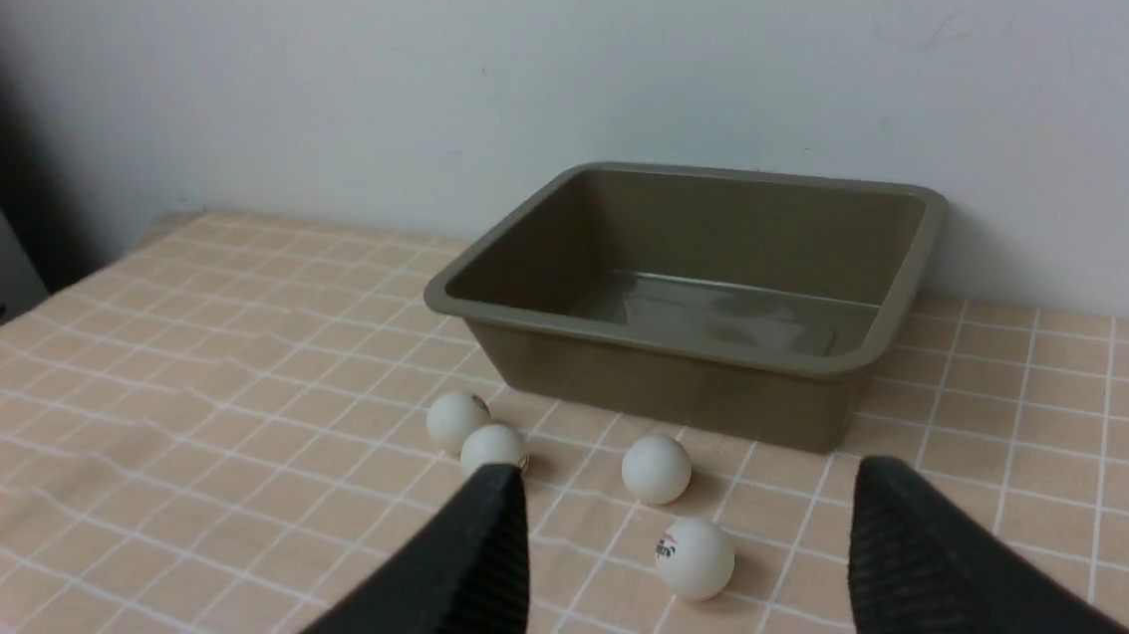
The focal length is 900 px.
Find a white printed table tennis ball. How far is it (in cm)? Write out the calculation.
Position in the image: (693, 550)
Opposite edges: (666, 530), (723, 587)
Apparent size = √((723 − 666)² + (587 − 530)²) = 81 px
Actual size ≈ 3.9 cm
Depth = focal length × actual size / apparent size = 900 × 3.9 / 81 = 43.3 cm
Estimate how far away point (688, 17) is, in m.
0.643
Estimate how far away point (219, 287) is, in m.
0.826
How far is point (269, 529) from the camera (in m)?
0.545
